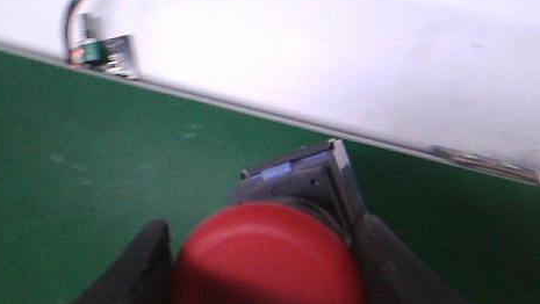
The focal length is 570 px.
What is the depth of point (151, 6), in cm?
30.9
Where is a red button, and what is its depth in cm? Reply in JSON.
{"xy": [270, 287], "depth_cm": 9.7}
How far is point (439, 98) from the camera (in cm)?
28.6
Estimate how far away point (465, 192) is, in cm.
21.8
